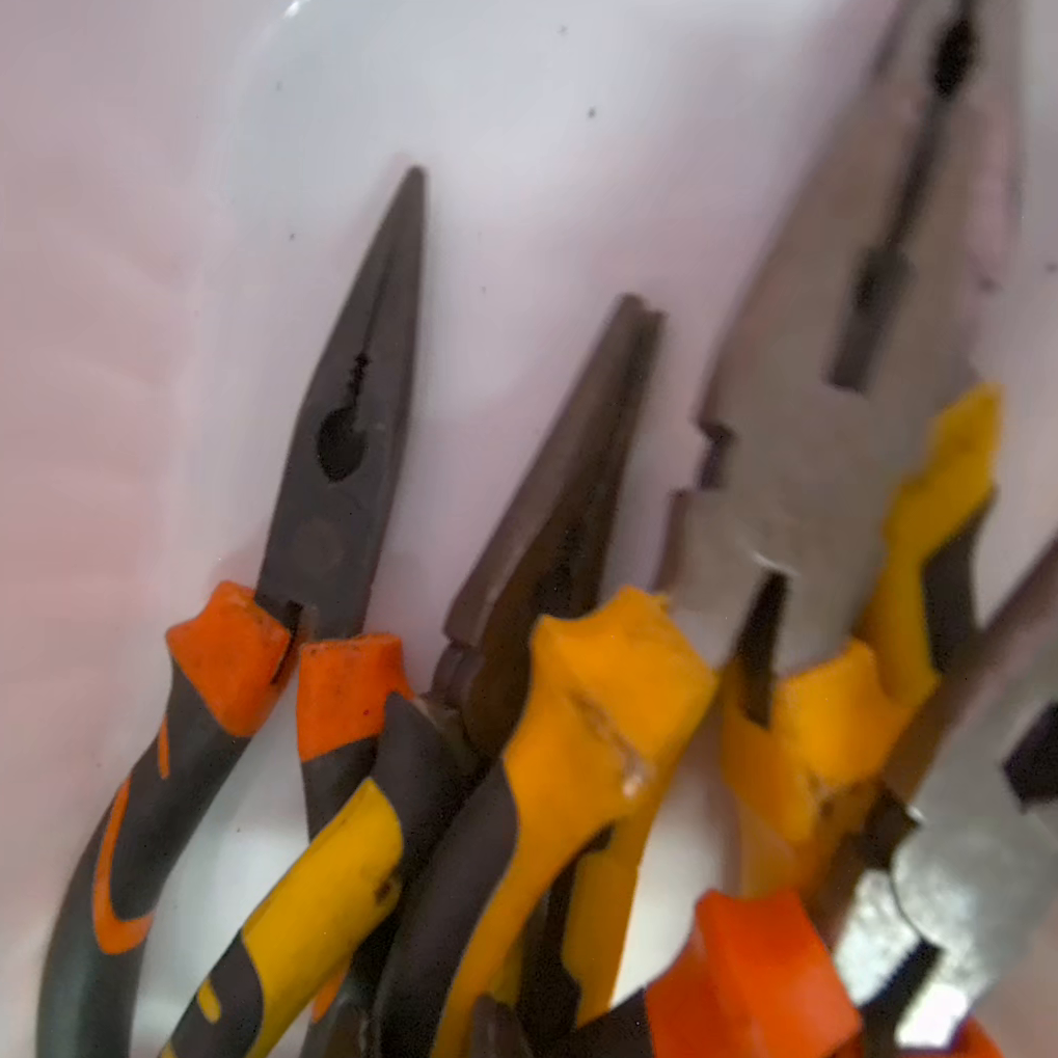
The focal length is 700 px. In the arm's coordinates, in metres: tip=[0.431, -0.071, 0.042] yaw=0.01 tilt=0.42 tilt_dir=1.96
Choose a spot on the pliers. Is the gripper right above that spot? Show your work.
Pliers: at (272, 631)
Spot straight below the gripper: (446, 1026)
Offset right in the image ~ -0.029 m
Offset up in the image ~ 0.049 m
Image right, in the arm's axes = (cos(yaw), sin(yaw)) = (cos(0.01), sin(0.01)) = (1.000, 0.010)
Image up, in the arm's axes = (-sin(yaw), cos(yaw)) = (-0.010, 1.000)
Move = offset right * image right + offset up * image up = -0.029 * (1.000, 0.010) + 0.049 * (-0.010, 1.000) = (-0.029, 0.049) m
New position = tip + move = (0.431, -0.071) + (-0.029, 0.049) = (0.402, -0.022) m
Length of the move = sqrt((-0.029)**2 + 0.049**2) = 0.057 m
Lined up (within 0.02 m)? 0.057 >= 0.02, so no
